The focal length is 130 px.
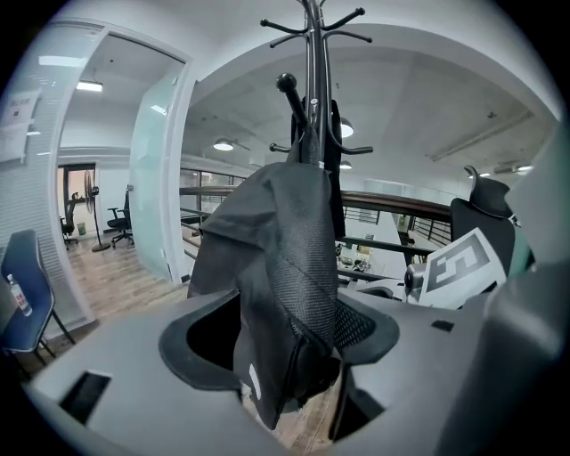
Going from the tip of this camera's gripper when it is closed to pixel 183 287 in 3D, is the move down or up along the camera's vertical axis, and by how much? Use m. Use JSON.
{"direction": "down", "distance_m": 0.588}

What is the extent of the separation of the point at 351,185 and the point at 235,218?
5.681 meters

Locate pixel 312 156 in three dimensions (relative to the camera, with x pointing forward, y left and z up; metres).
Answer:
(0.177, -0.040, 0.098)

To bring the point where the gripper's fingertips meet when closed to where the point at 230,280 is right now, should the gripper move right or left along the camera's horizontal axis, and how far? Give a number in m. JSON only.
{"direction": "left", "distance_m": 0.065}

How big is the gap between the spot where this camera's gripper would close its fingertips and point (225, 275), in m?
0.074

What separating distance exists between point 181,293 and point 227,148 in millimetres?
3386

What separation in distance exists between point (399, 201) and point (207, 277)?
26.98 inches

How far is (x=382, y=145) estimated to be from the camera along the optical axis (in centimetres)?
336.9

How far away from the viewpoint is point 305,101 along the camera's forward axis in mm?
196

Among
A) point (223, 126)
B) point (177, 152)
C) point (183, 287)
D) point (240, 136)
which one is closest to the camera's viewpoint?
point (177, 152)

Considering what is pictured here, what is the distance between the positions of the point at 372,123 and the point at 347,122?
2034mm

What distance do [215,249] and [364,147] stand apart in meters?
0.325

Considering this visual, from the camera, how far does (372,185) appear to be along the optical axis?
456.2cm

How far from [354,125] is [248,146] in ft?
10.750

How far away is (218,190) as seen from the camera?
92.7cm

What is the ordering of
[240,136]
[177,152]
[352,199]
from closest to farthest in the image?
[352,199]
[177,152]
[240,136]

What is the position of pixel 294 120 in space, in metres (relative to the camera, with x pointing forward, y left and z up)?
(0.251, -0.023, 0.229)

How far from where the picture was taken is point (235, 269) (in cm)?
13.3

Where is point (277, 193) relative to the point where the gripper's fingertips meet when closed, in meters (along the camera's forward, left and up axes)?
(0.012, 0.014, 0.083)

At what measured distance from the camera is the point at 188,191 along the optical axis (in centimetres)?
113.2

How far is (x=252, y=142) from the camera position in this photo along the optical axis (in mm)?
3969

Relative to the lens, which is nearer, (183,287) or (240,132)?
(183,287)

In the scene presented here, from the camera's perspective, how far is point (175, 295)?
39.04 inches

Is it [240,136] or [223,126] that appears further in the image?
[240,136]

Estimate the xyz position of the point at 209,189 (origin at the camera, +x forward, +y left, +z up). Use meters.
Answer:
(0.978, 0.590, 0.287)

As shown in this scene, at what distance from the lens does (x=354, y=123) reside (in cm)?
287.7
